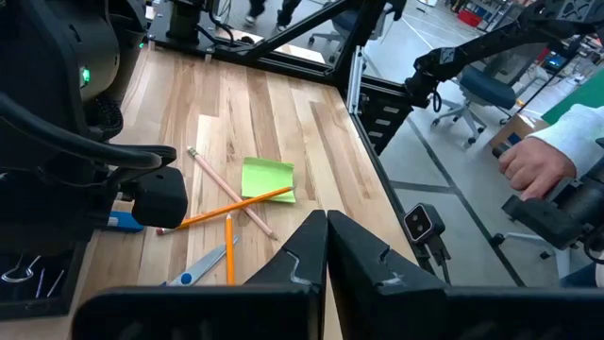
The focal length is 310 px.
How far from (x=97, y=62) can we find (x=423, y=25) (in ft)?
15.564

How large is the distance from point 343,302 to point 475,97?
8.609 feet

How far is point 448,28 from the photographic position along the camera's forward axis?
4.503 m

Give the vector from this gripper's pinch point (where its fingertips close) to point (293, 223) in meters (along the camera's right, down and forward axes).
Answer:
(-0.023, 0.048, 0.299)

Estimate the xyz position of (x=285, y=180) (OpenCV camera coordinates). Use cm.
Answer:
(-2.7, 1.2, 44.9)

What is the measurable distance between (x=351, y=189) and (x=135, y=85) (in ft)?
1.261

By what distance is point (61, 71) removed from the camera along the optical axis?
11.3 centimetres

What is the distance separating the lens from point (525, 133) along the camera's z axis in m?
2.271

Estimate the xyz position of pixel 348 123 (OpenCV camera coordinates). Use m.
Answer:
(0.092, -0.102, 0.629)

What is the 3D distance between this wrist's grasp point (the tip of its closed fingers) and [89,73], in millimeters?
117

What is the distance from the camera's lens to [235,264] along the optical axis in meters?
0.339

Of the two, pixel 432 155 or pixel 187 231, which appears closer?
pixel 187 231

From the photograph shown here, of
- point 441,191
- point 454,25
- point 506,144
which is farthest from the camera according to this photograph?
point 454,25

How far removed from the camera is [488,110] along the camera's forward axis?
117.04 inches

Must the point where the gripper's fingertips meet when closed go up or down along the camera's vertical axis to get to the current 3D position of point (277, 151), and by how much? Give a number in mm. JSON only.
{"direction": "up", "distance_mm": 53}

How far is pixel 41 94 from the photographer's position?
0.116 meters

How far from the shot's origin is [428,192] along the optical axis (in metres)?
1.835

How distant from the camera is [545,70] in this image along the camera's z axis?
274.4cm

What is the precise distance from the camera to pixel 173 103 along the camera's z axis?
0.487 m

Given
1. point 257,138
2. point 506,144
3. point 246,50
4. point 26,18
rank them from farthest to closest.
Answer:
point 506,144 → point 246,50 → point 257,138 → point 26,18

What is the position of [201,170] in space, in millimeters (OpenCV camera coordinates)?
(-139, -3, 415)

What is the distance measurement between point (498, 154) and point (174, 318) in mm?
2908

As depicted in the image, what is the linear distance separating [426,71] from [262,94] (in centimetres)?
41.9

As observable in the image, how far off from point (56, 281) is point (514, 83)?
9.676ft

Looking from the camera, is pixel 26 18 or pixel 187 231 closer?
pixel 26 18

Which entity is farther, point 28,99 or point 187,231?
point 187,231

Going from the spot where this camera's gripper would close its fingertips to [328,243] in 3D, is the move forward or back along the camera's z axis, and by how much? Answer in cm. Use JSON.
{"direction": "back", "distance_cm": 2.2}
